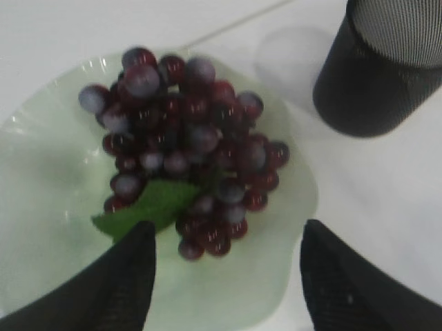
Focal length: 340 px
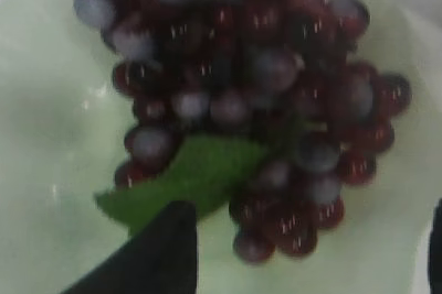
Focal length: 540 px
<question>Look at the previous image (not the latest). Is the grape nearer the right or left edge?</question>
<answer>left</answer>
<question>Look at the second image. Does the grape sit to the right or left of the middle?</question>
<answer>left</answer>
